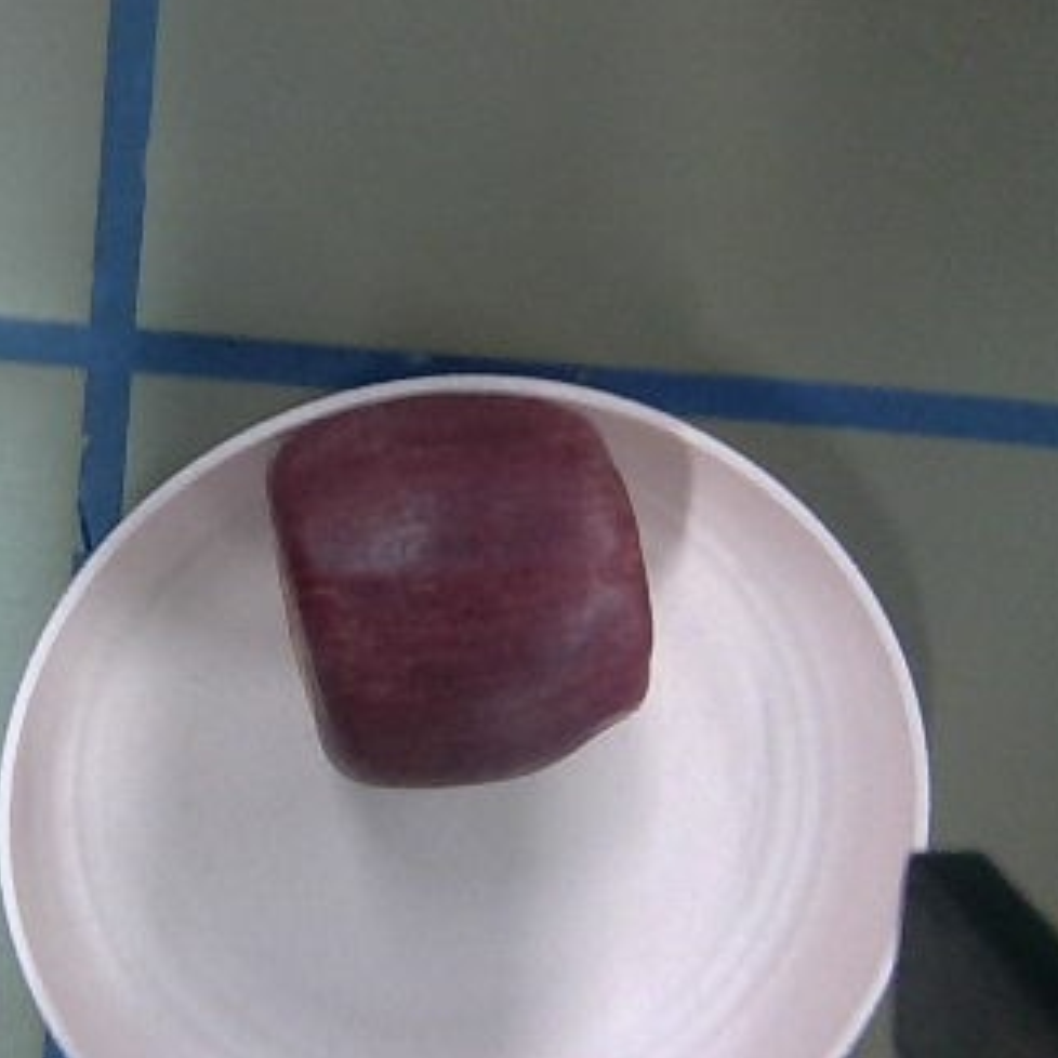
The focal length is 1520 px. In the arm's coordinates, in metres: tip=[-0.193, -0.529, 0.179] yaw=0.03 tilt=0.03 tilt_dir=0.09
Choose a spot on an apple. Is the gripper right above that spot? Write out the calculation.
Apple: at (465, 592)
Spot straight below the gripper: (389, 647)
Error right in the picture ≈ 0.013 m
Error up in the picture ≈ 0.009 m
Picture right, in the arm's axes = (cos(yaw), sin(yaw)) = (cos(0.03), sin(0.03)) = (1.000, 0.030)
Picture up, in the arm's axes = (-sin(yaw), cos(yaw)) = (-0.030, 1.000)
Move = error right × picture right + error up × picture up = 0.013 × (1.000, 0.030) + 0.009 × (-0.030, 1.000) = (0.013, 0.009) m
Goal = tip + move = (-0.193, -0.529) + (0.013, 0.009) = (-0.180, -0.520) m
Length of the move = √(0.013² + 0.009²) = 0.016 m
Lined up (within 0.02 m)? 0.016 < 0.02, so yes
